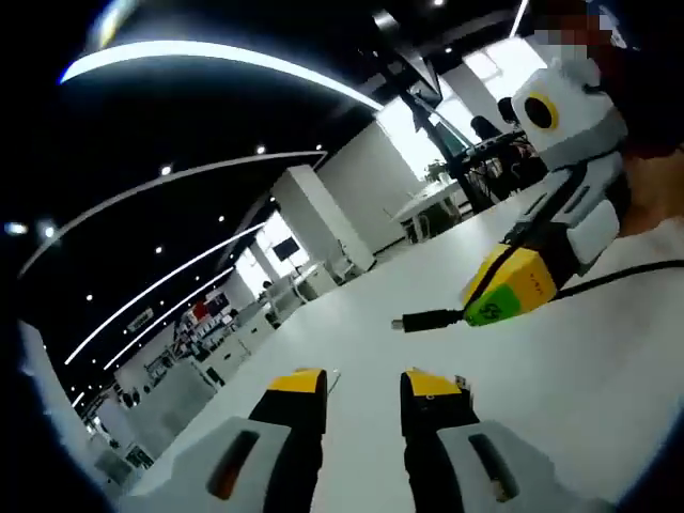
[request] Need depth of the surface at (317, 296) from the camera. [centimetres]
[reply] Approximately 285.2 cm.
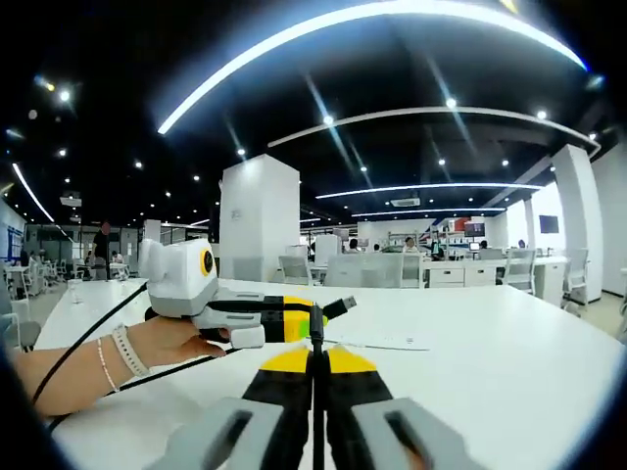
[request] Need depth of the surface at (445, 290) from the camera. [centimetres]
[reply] Approximately 76.2 cm.
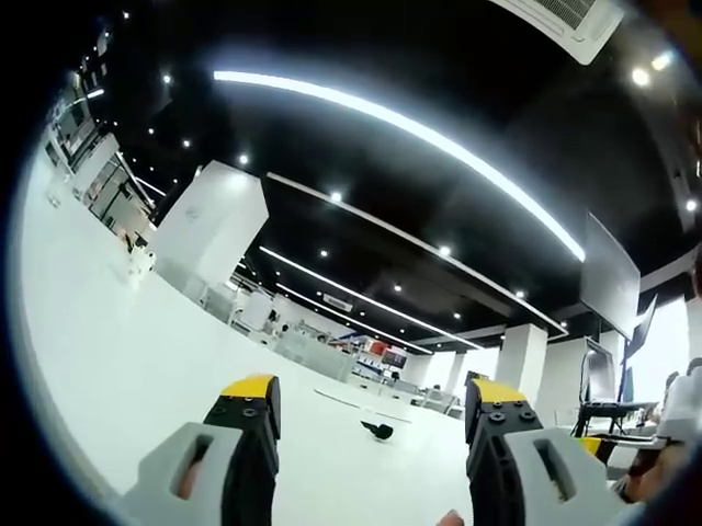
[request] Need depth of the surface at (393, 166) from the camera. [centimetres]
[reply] Approximately 258.6 cm.
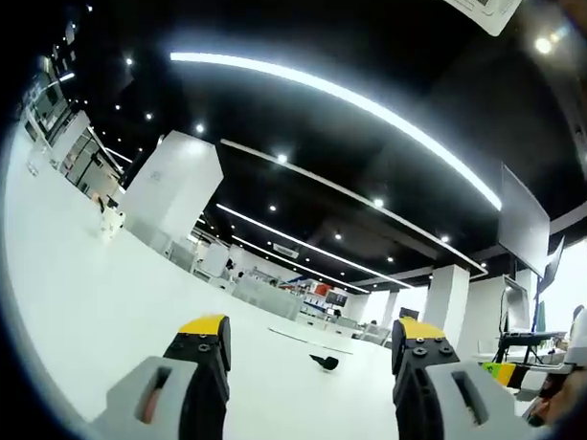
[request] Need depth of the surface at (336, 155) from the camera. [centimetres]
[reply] Approximately 290.2 cm.
